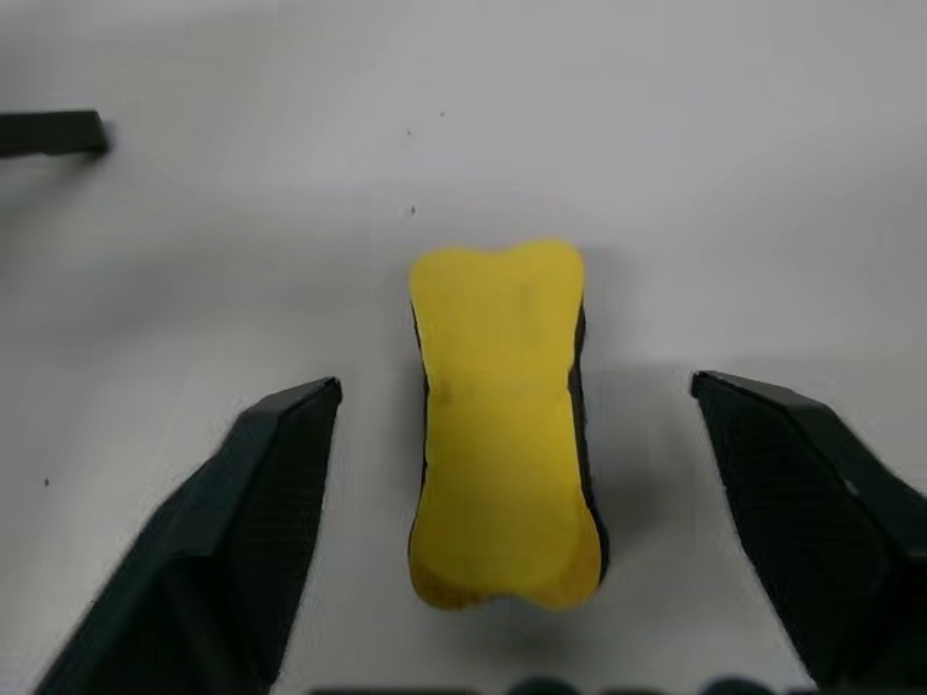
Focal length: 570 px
Q: What's the minimum gripper opening that fits around the eraser?
A: Maybe 3 cm.
Q: If I'm looking through this camera, how far away is the eraser?
A: Close to 10 cm.
Q: What's the biggest dimension of the eraser?
A: I'd put the eraser at 6 cm.
